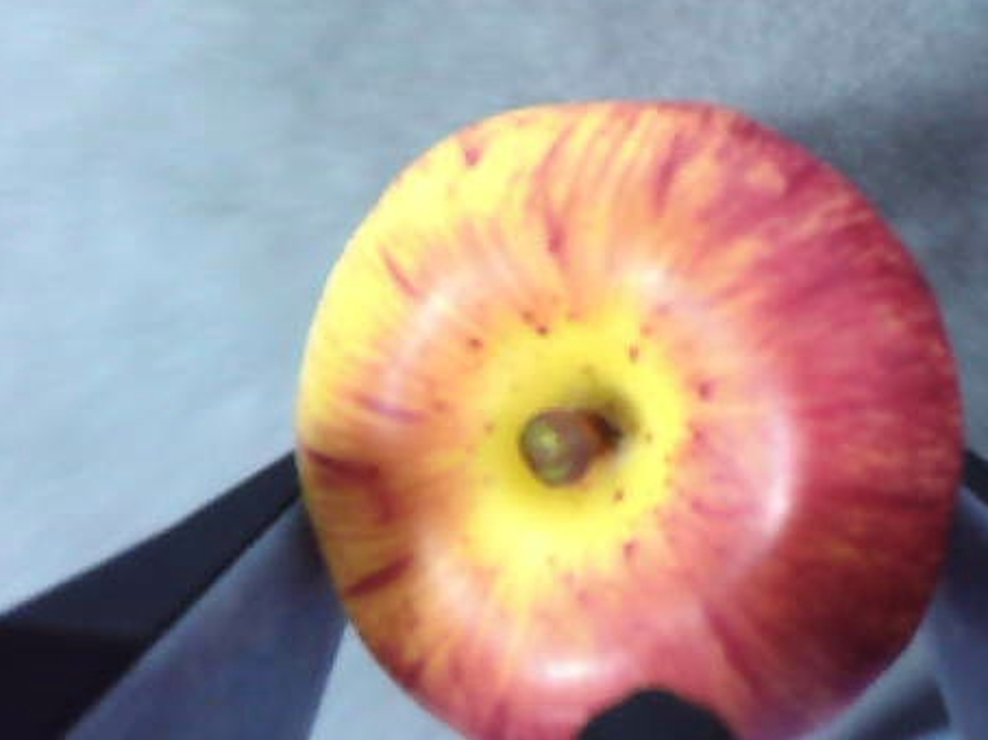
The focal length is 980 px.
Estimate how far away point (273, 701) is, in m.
0.104
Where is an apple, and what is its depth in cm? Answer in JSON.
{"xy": [630, 403], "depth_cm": 9.0}
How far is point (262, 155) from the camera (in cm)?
17.3
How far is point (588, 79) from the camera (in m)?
0.168
